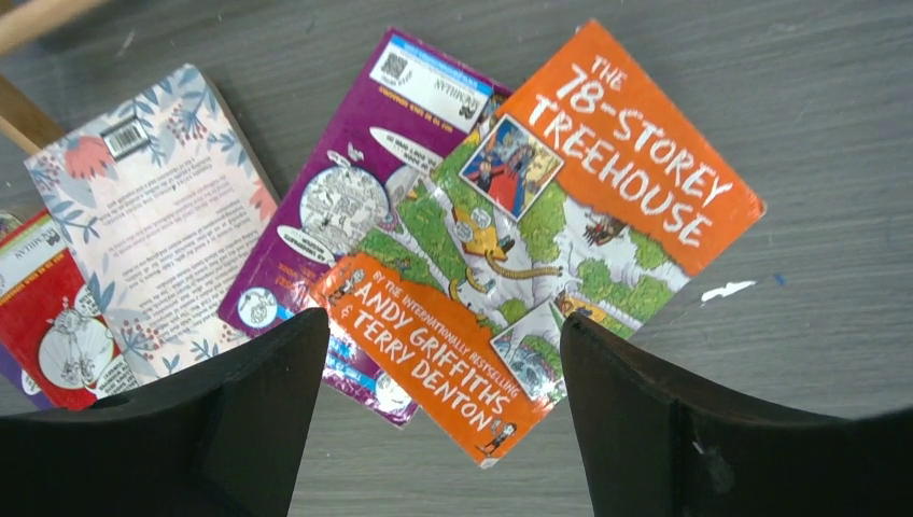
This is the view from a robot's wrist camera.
### If the orange paperback book at <585, 204> tows the red book at <55, 334> behind it, which way is the pair heading in the image, right or left?
right

### Which side of the red book at <55, 334> would you tap to send it away from the middle of the picture, left or right?
right

### Using screen coordinates where y increases downward, is the dy needed to move a cursor from the larger purple book at <417, 101> to the pale floral book at <153, 185> positive or negative?
positive

### A pointer held at the larger purple book at <417, 101> should indicate the pale floral book at <153, 185>. Which way in the image does it aim horizontally, right or left?
left

### If the arm was aimed at the pale floral book at <153, 185> but stopped at the orange paperback book at <585, 204>, on which side of its target did it miss, right or left?
right

